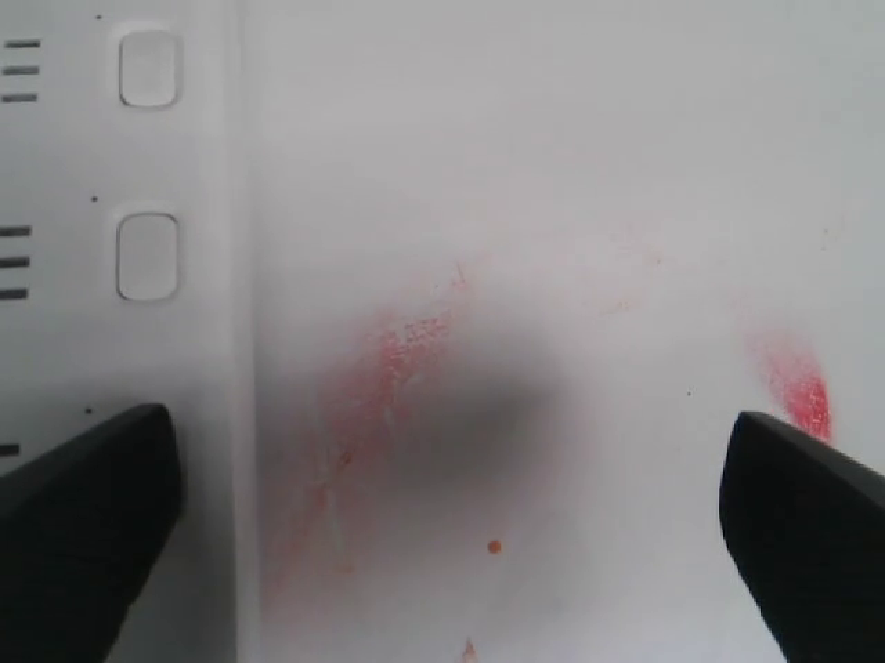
the faint pink stain at (788, 365) offset from gripper (L/R): Right: 3.4 inches.
the faint pink stain at (788, 365) approach-axis distance ahead of gripper: 2.1 inches.
